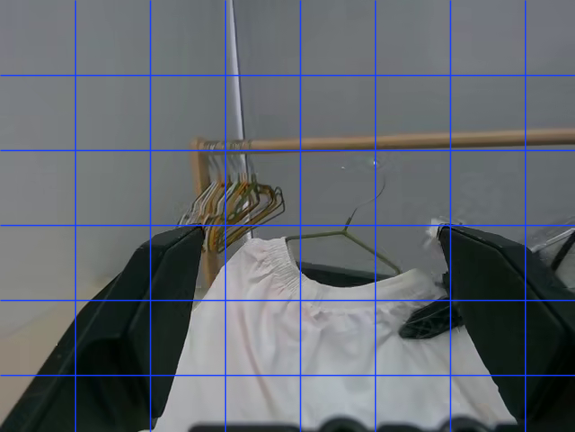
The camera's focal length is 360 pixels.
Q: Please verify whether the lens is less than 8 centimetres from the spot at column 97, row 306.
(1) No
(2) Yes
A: 2
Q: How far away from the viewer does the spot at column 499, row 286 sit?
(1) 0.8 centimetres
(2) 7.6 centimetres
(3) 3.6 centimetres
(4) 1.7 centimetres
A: 2
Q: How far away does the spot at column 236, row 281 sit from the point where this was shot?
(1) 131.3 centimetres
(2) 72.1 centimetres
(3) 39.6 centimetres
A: 3
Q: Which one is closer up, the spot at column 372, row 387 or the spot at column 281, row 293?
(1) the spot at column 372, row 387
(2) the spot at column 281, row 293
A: 1
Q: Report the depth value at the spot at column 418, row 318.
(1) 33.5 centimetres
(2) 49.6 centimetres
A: 1
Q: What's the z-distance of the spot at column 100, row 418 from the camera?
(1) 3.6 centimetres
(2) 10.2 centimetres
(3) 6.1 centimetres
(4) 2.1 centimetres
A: 3
